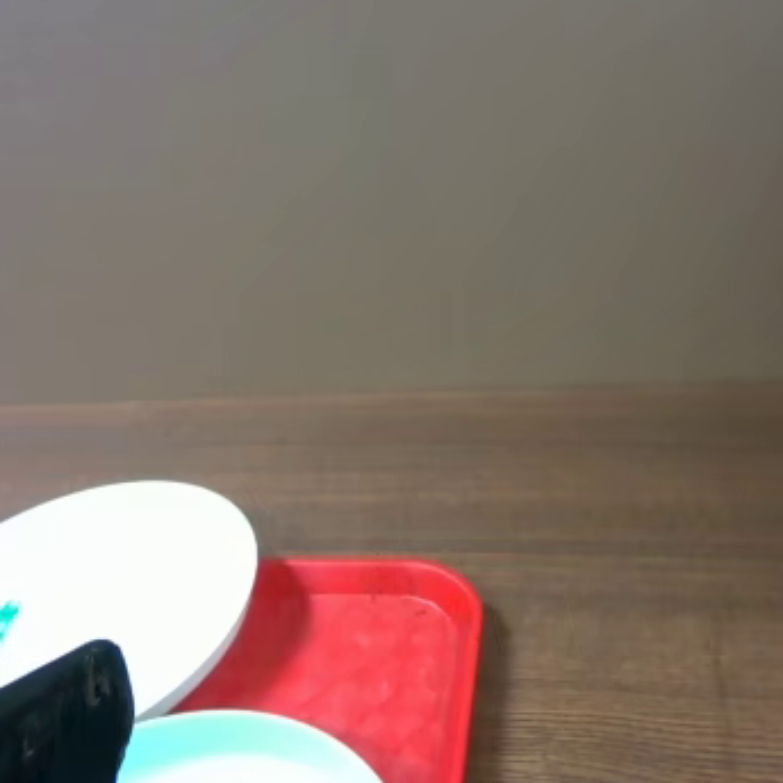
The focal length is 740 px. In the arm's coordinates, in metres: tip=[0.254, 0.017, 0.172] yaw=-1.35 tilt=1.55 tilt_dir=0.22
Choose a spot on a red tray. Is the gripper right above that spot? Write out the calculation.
Red tray: at (390, 649)
Spot straight below the gripper: below the image
Gap right in the image: about -0.059 m
Gap up in the image: about 0.199 m
Image right, in the arm's axes = (cos(yaw), sin(yaw)) = (cos(-1.35), sin(-1.35)) = (0.219, -0.976)
Image up, in the arm's axes = (-sin(yaw), cos(yaw)) = (0.976, 0.219)
Move = gap right * image right + gap up * image up = -0.059 * (0.219, -0.976) + 0.199 * (0.976, 0.219) = (0.181, 0.101) m
Target = tip + move = (0.254, 0.017) + (0.181, 0.101) = (0.435, 0.118) m
Distance to move = sqrt(0.181^2 + 0.101^2) = 0.207 m
Lined up (within 0.02 m)? 0.207 >= 0.02, so no
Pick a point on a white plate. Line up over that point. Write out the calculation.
White plate: at (62, 597)
Spot straight below the gripper: below the image
Gap right in the image: about -0.241 m
Gap up in the image: about 0.240 m
Image right, in the arm's axes = (cos(yaw), sin(yaw)) = (cos(-1.35), sin(-1.35)) = (0.219, -0.976)
Image up, in the arm's axes = (-sin(yaw), cos(yaw)) = (0.976, 0.219)
Move = gap right * image right + gap up * image up = -0.241 * (0.219, -0.976) + 0.240 * (0.976, 0.219) = (0.181, 0.288) m
Target = tip + move = (0.254, 0.017) + (0.181, 0.288) = (0.435, 0.305) m
Distance to move = sqrt(0.181^2 + 0.288^2) = 0.340 m
Lined up to begin with (within 0.02 m)? 0.340 >= 0.02, so no
